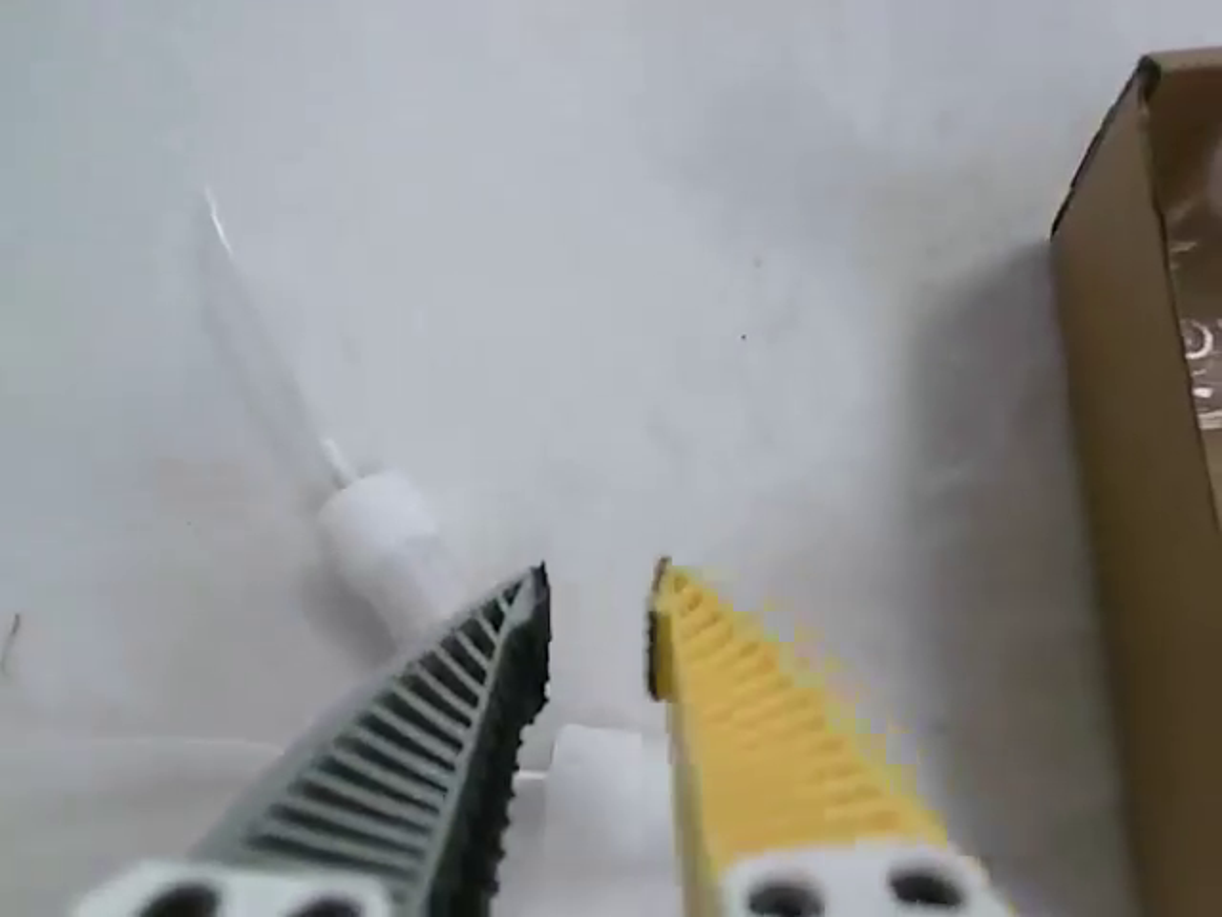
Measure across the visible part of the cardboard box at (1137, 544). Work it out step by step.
Actual size ≈ 14.0 cm
Edge pixels: (1137, 69), (1137, 866)
Size in the image = 866 − 69 = 797 px
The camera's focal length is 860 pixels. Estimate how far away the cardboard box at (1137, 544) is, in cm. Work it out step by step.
Distance from the camera = focal length × actual size ÷ size in the image = 860 × 14.0 ÷ 797 = 15.1 cm
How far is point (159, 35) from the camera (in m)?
0.276
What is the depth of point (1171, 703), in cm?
14.0
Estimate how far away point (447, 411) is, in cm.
20.8
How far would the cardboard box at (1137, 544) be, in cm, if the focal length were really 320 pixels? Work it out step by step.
Distance from the camera = focal length × actual size ÷ size in the image = 320 × 14.0 ÷ 797 = 5.6 cm
